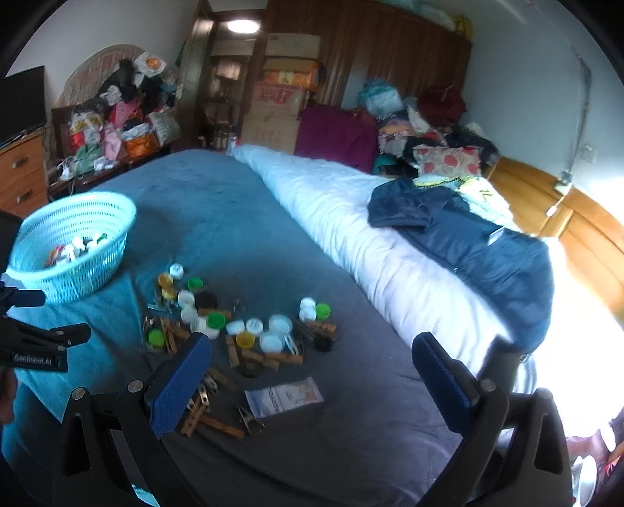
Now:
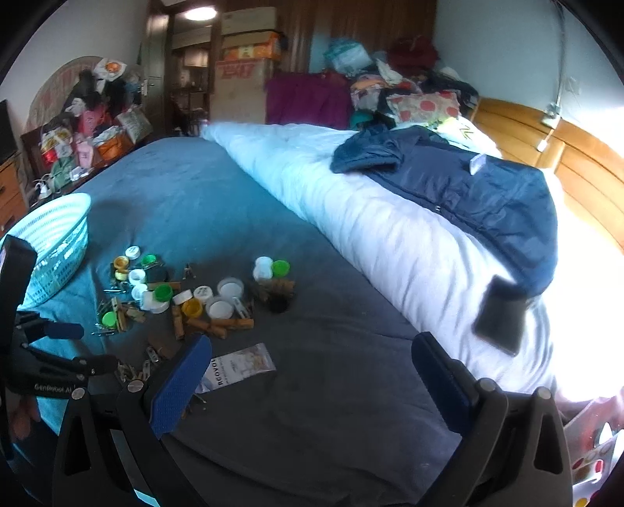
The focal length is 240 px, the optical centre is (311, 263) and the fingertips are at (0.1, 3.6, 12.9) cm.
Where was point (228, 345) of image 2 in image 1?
[281, 377]
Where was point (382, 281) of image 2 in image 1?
[409, 334]
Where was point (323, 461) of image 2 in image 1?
[361, 474]
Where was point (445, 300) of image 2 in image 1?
[458, 354]
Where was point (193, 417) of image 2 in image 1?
[250, 438]
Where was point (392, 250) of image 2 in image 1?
[420, 309]
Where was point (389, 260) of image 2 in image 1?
[416, 317]
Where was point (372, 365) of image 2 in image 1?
[398, 400]
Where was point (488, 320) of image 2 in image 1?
[488, 371]
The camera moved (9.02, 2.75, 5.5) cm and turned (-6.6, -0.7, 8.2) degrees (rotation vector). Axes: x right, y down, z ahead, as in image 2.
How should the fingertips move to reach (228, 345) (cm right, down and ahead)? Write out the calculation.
In image 1: (281, 377)
Lens distortion: too large to triangulate
Depth ≈ 28.5 cm
Right of the camera ≈ -10.8 cm
Down from the camera ≈ 10.7 cm
From the fingertips = (right, down, depth) - fingertips = (-10.8, 10.7, 28.5) - (0.1, 3.6, 12.9) = (-10.9, 7.1, 15.6) cm
Between the fingers? no
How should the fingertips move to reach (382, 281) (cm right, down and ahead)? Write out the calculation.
In image 1: (409, 334)
Lens distortion: too large to triangulate
Depth ≈ 36.6 cm
Right of the camera ≈ 11.3 cm
Down from the camera ≈ 2.9 cm
From the fingertips = (right, down, depth) - fingertips = (11.3, 2.9, 36.6) - (0.1, 3.6, 12.9) = (11.2, -0.7, 23.7) cm
Between the fingers? no
